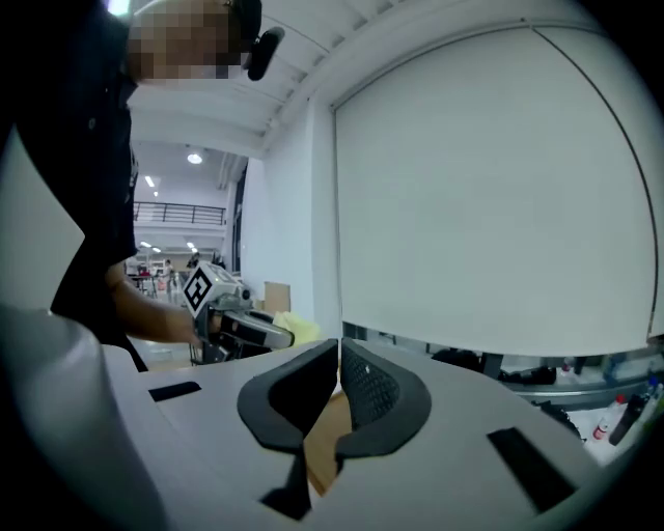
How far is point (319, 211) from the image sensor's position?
97.9 centimetres

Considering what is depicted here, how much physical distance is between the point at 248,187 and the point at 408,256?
298.4 centimetres

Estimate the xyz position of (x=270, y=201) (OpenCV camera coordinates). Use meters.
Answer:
(-0.731, -0.678, 1.545)

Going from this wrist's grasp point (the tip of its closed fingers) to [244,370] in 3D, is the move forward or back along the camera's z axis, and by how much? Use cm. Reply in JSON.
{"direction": "back", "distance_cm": 4.2}

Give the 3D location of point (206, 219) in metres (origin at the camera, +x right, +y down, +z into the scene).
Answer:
(-5.147, -1.783, 4.988)

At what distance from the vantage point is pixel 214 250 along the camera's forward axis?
16.909ft

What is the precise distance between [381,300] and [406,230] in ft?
1.25

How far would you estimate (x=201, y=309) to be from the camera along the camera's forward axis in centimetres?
17.3

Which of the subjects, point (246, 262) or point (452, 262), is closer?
point (452, 262)

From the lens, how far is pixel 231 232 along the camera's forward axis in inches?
204.71

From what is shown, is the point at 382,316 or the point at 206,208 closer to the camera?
the point at 382,316

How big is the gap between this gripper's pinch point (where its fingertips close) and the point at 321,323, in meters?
0.92

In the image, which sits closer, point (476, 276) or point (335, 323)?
point (476, 276)

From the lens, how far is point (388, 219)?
2.564 ft

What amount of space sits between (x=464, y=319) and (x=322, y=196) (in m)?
1.04

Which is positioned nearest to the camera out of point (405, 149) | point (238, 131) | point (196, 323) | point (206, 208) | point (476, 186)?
point (196, 323)

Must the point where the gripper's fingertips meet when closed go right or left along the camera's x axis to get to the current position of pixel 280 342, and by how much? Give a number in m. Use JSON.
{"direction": "left", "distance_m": 0.069}

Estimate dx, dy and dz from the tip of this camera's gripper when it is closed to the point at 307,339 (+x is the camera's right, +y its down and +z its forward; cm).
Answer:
(-3.3, 4.3, 8.2)

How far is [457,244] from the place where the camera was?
552mm

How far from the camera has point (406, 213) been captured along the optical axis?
0.71 m

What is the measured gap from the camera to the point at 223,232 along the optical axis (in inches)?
211.80

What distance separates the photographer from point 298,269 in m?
1.07

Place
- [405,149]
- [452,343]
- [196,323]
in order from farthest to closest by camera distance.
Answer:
[405,149] > [452,343] > [196,323]

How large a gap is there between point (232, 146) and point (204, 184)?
5456 mm

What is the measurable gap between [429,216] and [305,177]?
82.5 cm

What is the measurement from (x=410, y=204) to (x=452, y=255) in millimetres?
308

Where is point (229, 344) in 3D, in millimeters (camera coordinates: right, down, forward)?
(-165, 122, 196)
